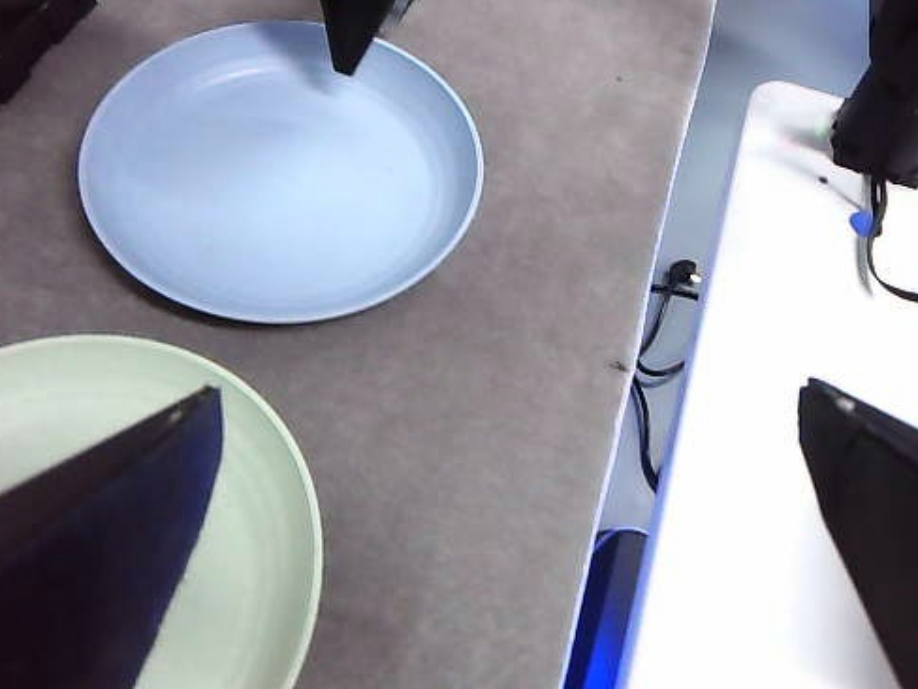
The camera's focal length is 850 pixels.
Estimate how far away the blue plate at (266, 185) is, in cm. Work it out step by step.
Actual size: about 20.2 cm
Edge pixels: (79, 172), (482, 172)
Size in pixels = 482 - 79 = 403 px
Distance from the camera = focal length * actual size / size in pixels = 850 * 20.2 / 403 = 42.6 cm
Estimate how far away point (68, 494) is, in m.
0.095
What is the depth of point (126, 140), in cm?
44.8
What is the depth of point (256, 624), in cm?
33.0
